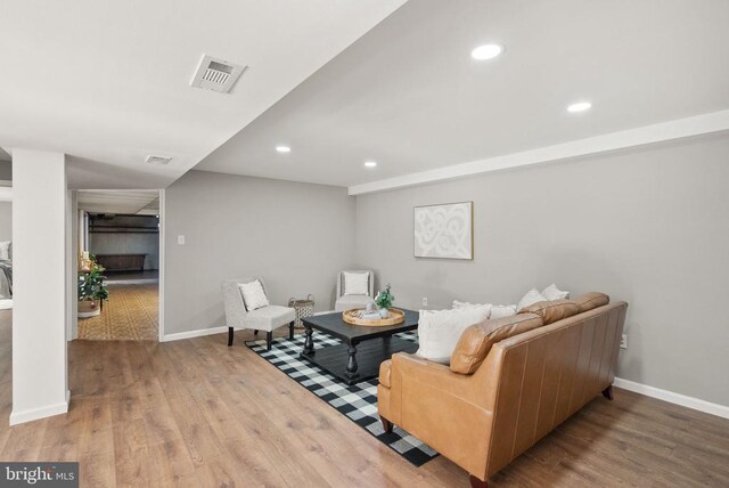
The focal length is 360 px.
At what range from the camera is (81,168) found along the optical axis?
10.7 ft

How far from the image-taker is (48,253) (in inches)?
106

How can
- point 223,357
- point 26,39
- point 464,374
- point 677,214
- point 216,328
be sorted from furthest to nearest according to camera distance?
point 216,328
point 223,357
point 677,214
point 464,374
point 26,39

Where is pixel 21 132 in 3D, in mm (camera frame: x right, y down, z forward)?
(-2131, -689, 2240)

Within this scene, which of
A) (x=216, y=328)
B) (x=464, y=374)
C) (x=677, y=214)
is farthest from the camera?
(x=216, y=328)

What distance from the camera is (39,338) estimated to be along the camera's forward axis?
8.80 ft

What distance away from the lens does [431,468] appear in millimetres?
2100

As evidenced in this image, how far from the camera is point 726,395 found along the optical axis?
2.76 m

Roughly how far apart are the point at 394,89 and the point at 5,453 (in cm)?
332

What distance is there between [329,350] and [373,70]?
10.2 feet

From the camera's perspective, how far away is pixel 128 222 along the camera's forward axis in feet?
44.5

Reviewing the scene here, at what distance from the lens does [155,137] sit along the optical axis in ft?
7.83

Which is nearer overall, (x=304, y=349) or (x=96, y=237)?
(x=304, y=349)

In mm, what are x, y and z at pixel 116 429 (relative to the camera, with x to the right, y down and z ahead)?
(-1721, 1286, 2508)

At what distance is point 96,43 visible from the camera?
1271mm

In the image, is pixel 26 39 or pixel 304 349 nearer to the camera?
pixel 26 39

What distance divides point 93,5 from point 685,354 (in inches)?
166

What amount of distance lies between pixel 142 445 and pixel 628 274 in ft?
13.2

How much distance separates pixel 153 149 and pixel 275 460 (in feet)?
7.59

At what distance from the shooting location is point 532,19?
1584 mm

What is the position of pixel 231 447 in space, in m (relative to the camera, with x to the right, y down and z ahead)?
(-0.85, 1.30, 2.31)

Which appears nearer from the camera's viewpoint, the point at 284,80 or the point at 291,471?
the point at 284,80

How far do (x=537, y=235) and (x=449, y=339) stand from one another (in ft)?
7.45
